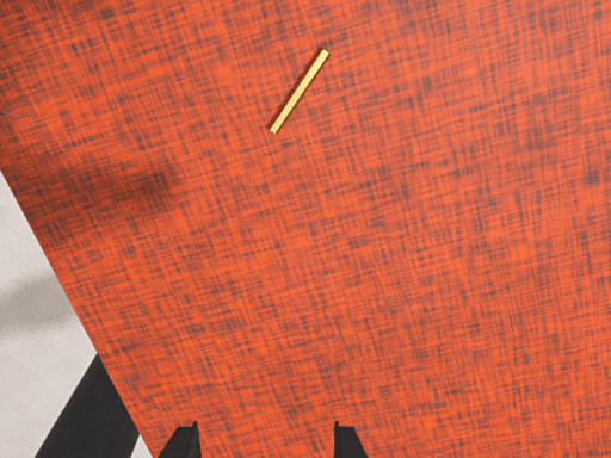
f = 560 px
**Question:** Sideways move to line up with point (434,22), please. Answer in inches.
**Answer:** Lining my fingers up with point (434,22) takes a sideways move of 3.0 in to the right.

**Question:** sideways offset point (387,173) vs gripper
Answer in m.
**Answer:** The TCP must translate sideways to align with point (387,173), by 0.056 m to the right.

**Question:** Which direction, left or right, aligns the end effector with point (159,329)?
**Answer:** Relative to my fingers, point (159,329) is on my left.

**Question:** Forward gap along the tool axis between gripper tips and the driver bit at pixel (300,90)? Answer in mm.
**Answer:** The approach-axis offset between the TCP and the driver bit at pixel (300,90) is 214 mm.

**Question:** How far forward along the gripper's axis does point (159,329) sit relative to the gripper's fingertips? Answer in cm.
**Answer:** Along the tool axis, point (159,329) sits beyond the tool tip by 21.4 cm.

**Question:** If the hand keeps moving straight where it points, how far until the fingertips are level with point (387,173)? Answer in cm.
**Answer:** To be level with point (387,173), the gripper must still advance 21.7 cm.

